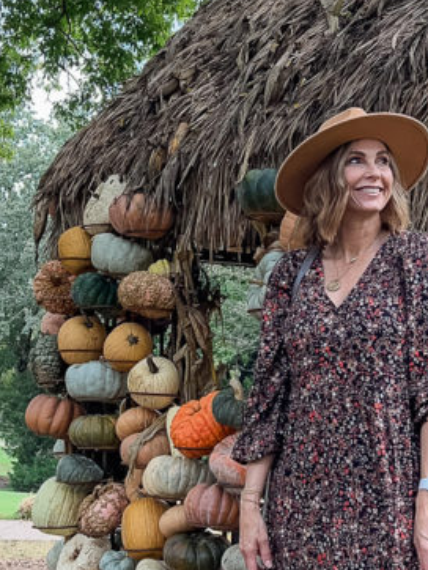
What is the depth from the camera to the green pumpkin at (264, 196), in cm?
484.8
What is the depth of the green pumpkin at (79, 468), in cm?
572.3
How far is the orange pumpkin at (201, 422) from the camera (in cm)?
502.7
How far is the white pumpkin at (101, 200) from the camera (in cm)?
568.0
